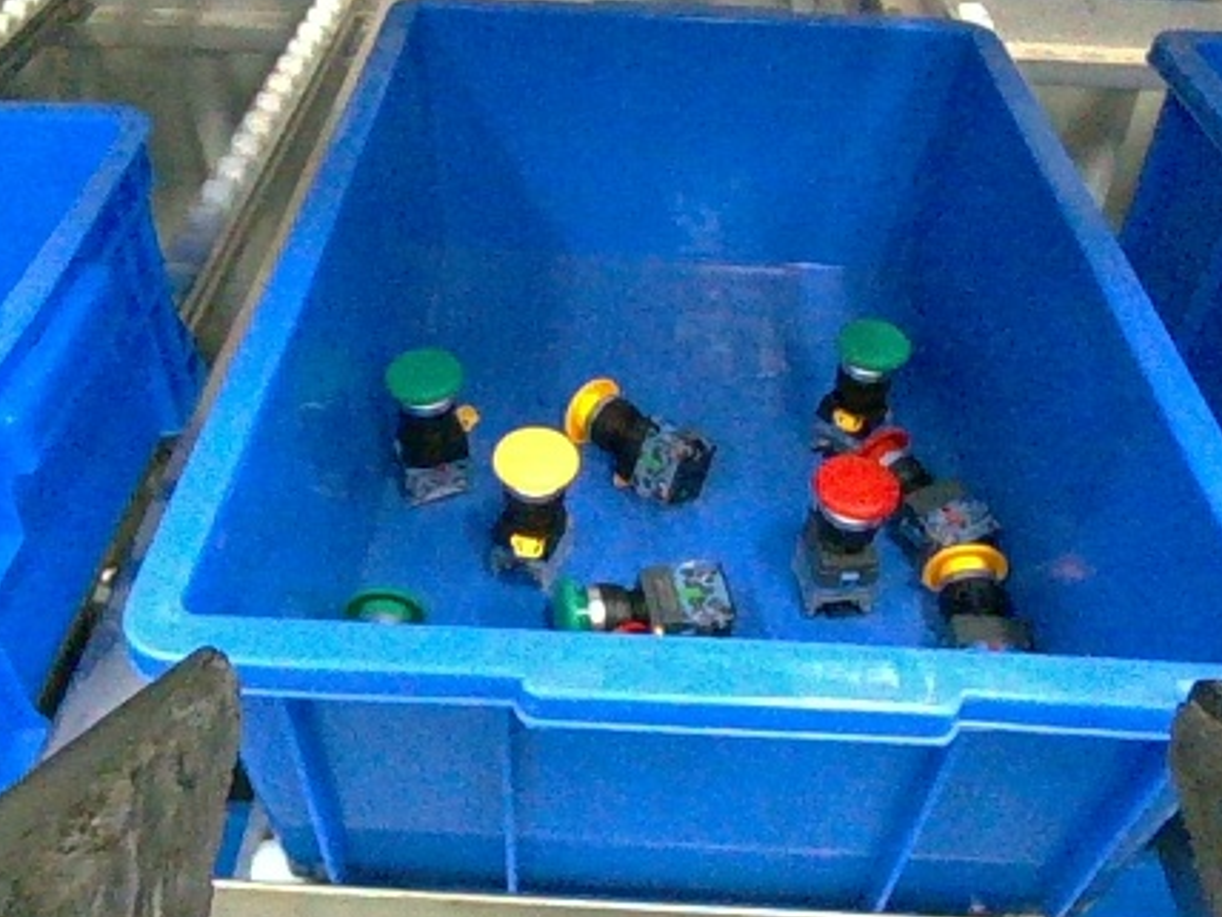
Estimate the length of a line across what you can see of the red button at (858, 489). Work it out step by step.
Real size ~ 4.0 cm
Opposite edges: (814, 475), (898, 503)
Apparent size = sqrt((898 - 814)**2 + (503 - 475)**2) = 89 px
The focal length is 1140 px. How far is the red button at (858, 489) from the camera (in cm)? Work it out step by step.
Depth = focal length * real size / apparent size = 1140 * 4.0 / 89 = 51.2 cm
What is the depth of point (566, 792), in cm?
38.0
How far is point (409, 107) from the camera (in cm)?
65.3
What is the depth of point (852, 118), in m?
0.713
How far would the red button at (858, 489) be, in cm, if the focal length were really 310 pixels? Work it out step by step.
Depth = focal length * real size / apparent size = 310 * 4.0 / 89 = 13.9 cm
